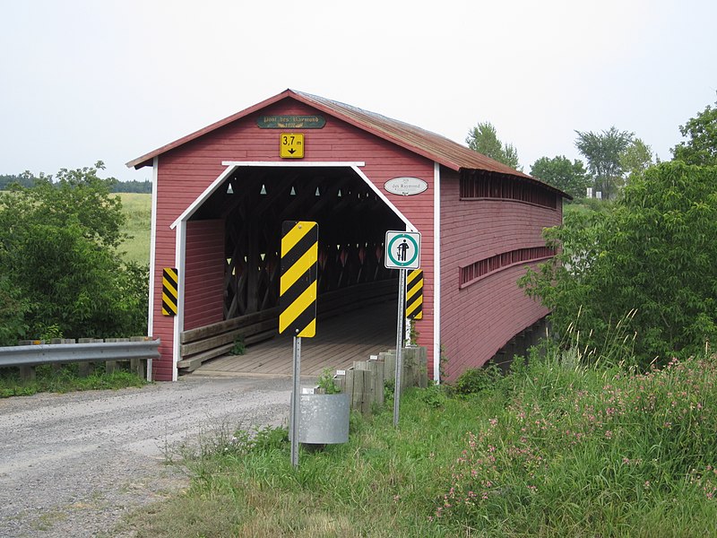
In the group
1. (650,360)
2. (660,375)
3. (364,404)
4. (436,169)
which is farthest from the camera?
(650,360)

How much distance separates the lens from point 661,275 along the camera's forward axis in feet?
50.2

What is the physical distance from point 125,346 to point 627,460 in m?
8.08

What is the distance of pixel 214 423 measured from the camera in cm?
898

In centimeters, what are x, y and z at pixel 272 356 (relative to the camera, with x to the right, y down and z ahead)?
(-139, 142, 1463)

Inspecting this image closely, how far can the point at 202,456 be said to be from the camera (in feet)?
23.2

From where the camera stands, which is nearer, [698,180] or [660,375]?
[660,375]

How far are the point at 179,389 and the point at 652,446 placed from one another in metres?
7.17

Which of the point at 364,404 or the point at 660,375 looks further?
the point at 364,404

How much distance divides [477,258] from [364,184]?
4.76 m

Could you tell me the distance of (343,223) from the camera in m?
21.4

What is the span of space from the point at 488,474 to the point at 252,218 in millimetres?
10520

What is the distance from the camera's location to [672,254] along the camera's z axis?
15.0 meters

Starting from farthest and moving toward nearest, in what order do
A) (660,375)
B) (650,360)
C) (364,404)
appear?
1. (650,360)
2. (364,404)
3. (660,375)

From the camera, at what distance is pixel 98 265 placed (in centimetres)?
1441

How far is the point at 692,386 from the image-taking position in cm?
671

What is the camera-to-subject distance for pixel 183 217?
12867 mm

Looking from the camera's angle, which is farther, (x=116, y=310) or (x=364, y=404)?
(x=116, y=310)

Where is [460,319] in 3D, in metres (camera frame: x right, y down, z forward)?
(1.64, 0.82, 14.49)

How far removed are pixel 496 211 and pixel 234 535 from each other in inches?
525

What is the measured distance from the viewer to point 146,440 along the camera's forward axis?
8250mm

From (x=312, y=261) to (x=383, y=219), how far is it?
694 inches

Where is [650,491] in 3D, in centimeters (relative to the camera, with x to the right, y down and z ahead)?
(185, 141, 570)
